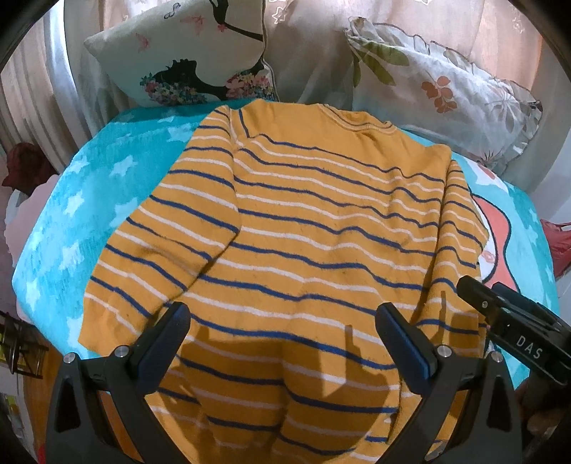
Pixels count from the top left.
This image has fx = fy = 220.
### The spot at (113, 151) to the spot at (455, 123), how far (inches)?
25.7

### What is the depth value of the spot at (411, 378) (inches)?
2.5

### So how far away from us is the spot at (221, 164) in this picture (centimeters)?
22.2

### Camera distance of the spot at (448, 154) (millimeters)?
278

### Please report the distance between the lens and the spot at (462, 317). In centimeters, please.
16.2

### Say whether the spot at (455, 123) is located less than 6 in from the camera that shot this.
no

